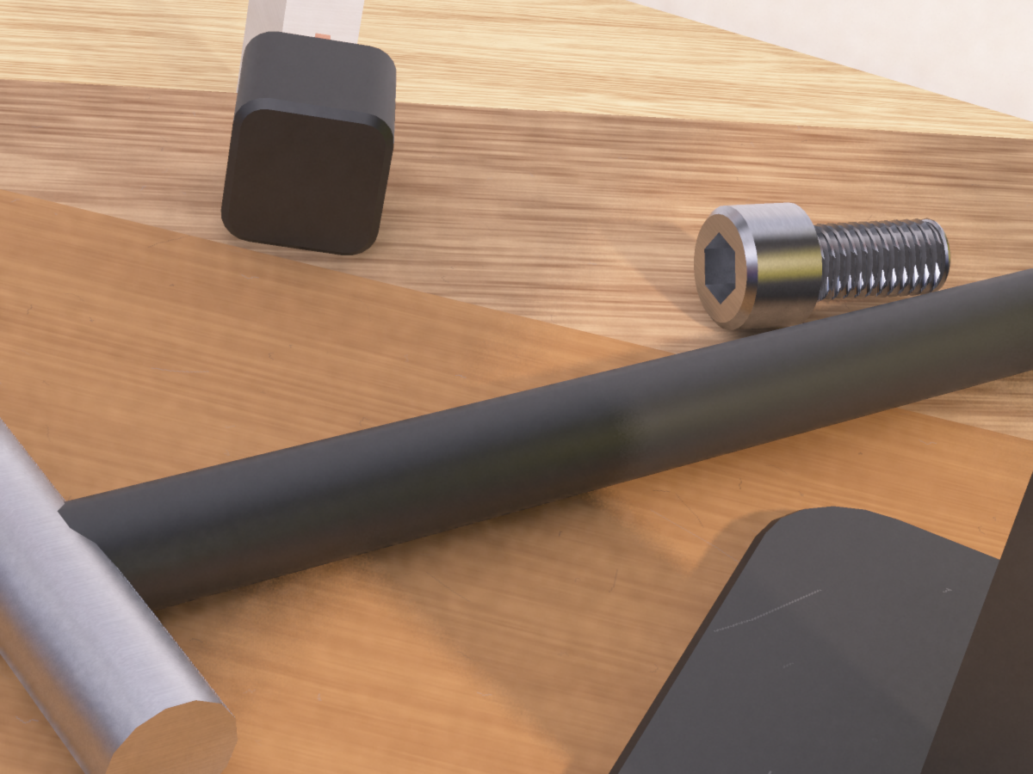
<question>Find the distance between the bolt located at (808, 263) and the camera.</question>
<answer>approx. 60.7 centimeters</answer>
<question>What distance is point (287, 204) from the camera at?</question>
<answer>approx. 60.5 centimeters</answer>
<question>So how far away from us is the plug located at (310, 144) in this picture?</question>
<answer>approx. 59.6 centimeters</answer>
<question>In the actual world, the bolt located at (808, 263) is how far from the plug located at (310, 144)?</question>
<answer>approx. 12.5 centimeters</answer>
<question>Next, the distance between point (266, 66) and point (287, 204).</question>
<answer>approx. 3.4 centimeters</answer>
